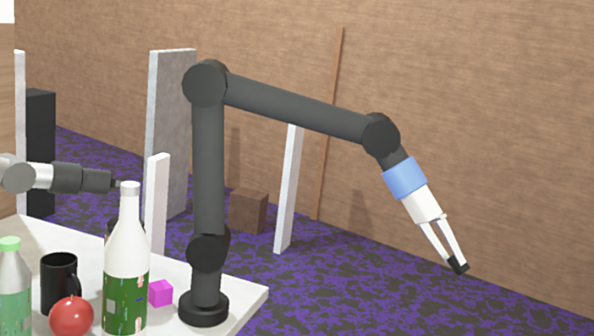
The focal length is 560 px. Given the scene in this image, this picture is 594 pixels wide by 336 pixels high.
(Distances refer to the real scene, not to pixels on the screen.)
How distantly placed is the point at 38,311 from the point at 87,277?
0.497ft

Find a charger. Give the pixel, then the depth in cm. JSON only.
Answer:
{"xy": [457, 266], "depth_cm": 106.7}

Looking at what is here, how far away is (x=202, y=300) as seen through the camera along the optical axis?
1.076m

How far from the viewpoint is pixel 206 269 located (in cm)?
104.4

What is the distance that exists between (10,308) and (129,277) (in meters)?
0.191

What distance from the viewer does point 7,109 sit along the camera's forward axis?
4.528 feet

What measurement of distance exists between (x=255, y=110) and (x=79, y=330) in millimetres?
490

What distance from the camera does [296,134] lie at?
9.683ft

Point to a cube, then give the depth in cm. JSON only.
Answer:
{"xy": [160, 293], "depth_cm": 111.5}

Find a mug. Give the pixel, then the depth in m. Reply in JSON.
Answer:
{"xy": [57, 279], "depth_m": 1.030}

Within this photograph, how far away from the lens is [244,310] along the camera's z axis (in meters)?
1.153

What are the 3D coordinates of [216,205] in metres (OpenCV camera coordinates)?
(-0.149, 0.068, 1.026)

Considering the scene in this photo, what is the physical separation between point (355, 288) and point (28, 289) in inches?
83.09

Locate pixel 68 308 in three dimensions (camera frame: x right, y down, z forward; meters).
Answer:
(-0.394, 0.242, 0.968)

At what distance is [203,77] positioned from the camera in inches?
37.03

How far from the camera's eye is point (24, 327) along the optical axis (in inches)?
36.73

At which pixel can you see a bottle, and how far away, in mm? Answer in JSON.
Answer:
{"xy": [10, 301], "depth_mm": 903}

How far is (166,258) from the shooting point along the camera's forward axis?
1327 mm
